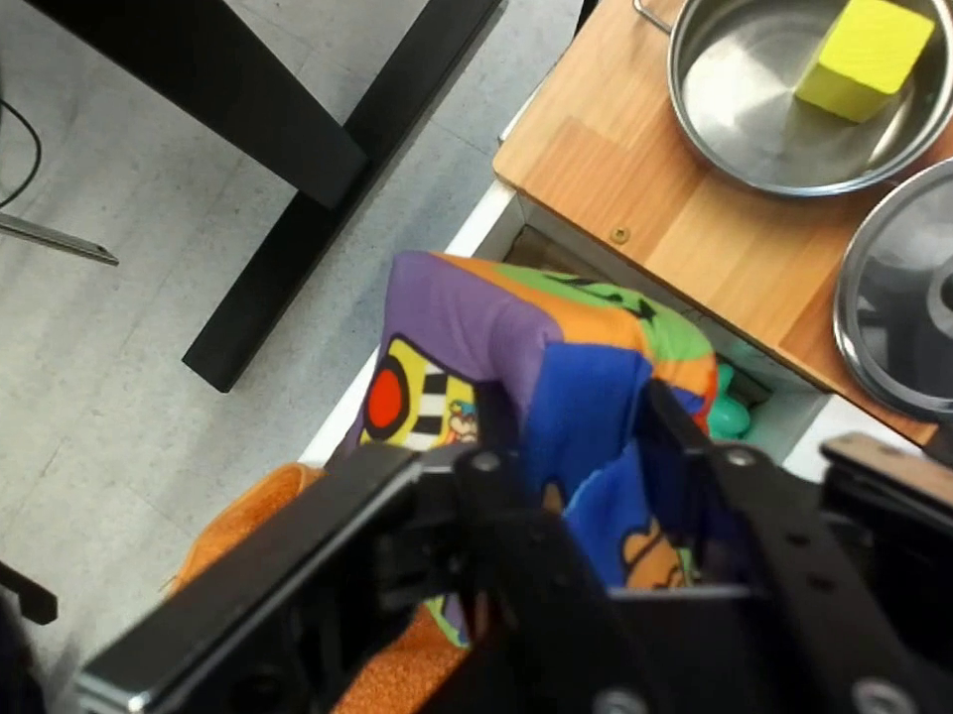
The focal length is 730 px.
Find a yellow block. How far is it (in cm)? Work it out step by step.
Pixel: (879, 36)
Edges: (826, 37), (904, 81)
Span in the image = sqrt((904 - 826)**2 + (81 - 37)**2) = 90 px
True span ~ 3.1 cm
Distance from the camera = focal length * true span / span in the image = 730 * 3.1 / 90 = 25.1 cm
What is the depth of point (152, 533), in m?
0.921
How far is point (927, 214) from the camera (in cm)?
25.6
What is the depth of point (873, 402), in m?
0.275
